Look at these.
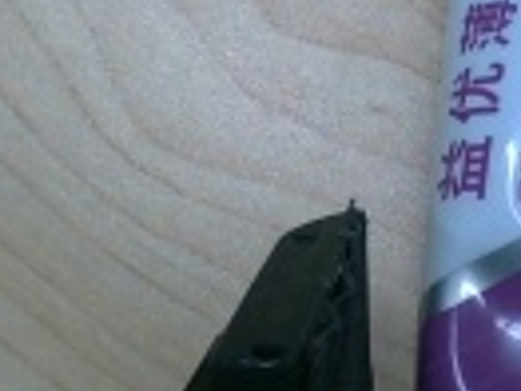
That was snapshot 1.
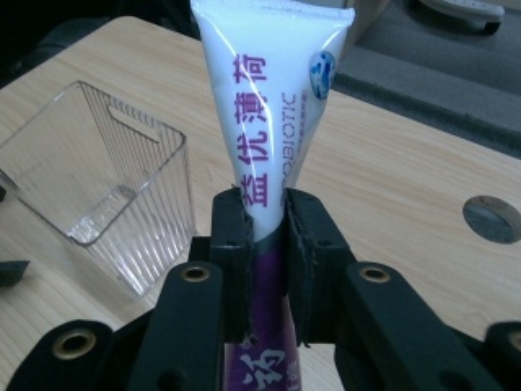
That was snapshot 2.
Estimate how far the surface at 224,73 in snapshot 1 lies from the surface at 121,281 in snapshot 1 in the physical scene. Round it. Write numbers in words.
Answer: three centimetres
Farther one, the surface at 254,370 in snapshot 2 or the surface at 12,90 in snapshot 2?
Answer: the surface at 12,90 in snapshot 2
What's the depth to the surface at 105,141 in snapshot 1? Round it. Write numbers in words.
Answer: fourteen centimetres
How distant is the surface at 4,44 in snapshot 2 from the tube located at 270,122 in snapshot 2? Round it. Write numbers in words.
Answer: one hundred seventy-three centimetres
